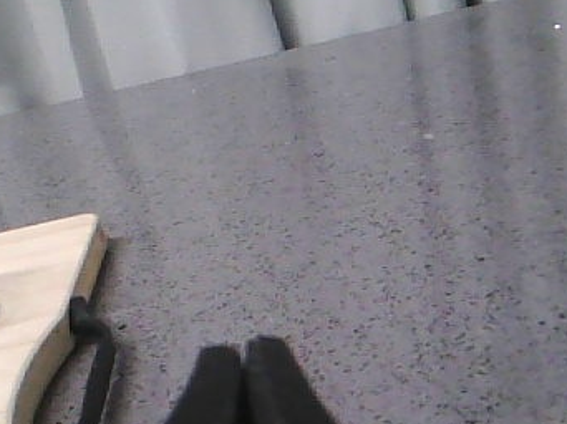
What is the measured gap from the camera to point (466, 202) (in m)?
0.37

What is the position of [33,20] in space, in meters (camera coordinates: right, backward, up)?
(-0.221, -0.705, 0.169)

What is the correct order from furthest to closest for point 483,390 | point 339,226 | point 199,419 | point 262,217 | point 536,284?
point 262,217, point 339,226, point 536,284, point 483,390, point 199,419

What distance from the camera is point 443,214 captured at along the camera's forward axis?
1.188ft

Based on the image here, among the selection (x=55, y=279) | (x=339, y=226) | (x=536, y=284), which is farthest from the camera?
(x=339, y=226)

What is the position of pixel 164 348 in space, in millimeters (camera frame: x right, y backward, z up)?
(-45, -311, -52)

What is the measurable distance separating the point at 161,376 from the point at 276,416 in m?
0.21

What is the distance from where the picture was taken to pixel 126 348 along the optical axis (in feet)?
1.04

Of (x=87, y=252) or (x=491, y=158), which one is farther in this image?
(x=491, y=158)

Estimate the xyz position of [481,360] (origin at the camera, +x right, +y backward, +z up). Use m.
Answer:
(0.063, -0.265, -0.047)

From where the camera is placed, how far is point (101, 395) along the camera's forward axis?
27.8cm

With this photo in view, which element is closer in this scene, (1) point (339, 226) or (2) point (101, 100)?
(1) point (339, 226)

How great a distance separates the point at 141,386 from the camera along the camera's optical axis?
0.29 metres

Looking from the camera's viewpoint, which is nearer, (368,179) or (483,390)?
(483,390)

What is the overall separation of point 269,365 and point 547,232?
0.25 metres

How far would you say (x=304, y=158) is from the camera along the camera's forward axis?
0.46m

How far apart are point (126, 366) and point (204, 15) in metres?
0.44

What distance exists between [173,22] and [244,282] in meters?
0.40

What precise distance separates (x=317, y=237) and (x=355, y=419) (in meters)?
0.13

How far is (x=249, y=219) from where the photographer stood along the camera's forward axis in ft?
1.31

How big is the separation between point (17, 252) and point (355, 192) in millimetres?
166

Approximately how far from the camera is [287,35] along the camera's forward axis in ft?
2.34

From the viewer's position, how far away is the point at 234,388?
99 millimetres
